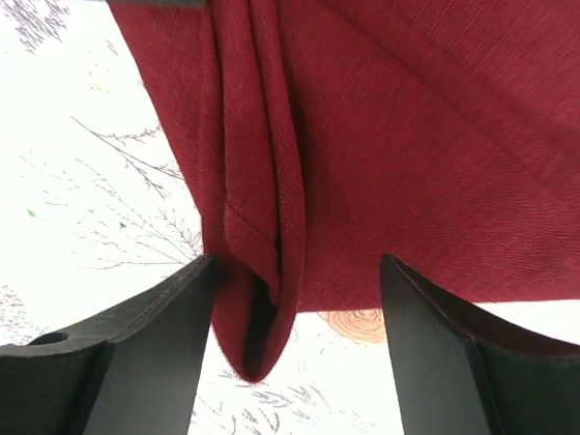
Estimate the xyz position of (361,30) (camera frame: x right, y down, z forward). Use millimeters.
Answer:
(23, -60, 130)

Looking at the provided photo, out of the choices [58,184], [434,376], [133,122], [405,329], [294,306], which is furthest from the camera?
[58,184]

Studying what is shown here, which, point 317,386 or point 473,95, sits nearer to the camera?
point 473,95

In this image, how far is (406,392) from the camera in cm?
11.2

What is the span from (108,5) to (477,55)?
0.413ft

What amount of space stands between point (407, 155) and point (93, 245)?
0.16 metres

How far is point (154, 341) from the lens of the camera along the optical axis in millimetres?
89

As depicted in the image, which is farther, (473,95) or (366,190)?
(366,190)

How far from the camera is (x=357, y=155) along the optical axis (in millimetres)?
148

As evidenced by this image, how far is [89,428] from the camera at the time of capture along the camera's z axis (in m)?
0.07

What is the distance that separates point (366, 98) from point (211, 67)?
0.175 ft

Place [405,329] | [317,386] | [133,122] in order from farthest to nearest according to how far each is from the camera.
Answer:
[317,386] → [133,122] → [405,329]

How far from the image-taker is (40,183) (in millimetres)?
198

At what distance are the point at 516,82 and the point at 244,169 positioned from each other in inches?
3.64

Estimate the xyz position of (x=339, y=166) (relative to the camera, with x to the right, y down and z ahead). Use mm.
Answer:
(18, -19, 152)

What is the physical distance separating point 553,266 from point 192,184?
0.14 meters

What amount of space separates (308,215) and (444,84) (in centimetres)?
6.9

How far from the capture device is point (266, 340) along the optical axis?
6.00 inches

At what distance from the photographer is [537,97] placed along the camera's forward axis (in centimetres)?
12.8

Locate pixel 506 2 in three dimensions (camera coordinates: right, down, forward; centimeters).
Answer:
(6.5, -6.5, 11.8)

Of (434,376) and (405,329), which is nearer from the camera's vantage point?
(434,376)

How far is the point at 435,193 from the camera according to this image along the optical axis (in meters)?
0.15

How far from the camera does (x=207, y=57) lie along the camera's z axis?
0.14 meters
